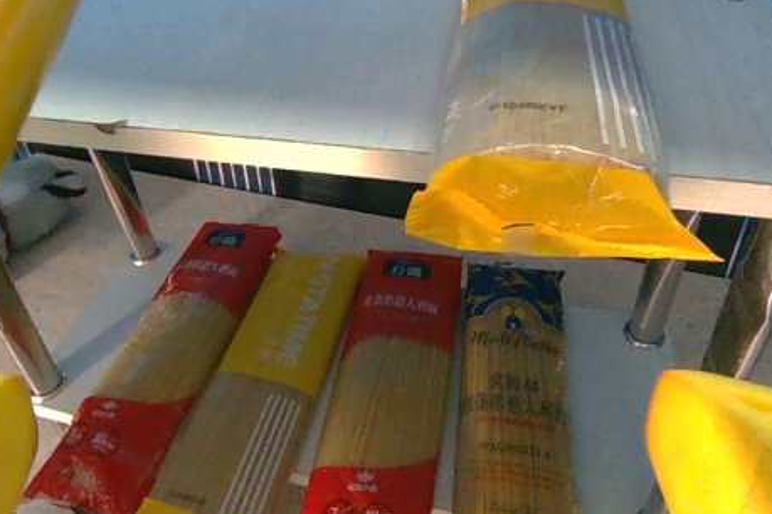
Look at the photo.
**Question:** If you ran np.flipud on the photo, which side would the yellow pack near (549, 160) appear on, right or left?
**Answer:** Right

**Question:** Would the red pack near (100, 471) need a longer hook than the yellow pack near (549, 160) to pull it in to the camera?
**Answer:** Yes

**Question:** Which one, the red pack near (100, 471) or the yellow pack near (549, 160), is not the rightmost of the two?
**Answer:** The red pack

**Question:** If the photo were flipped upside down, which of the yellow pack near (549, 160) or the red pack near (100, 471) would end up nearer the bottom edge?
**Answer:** The yellow pack

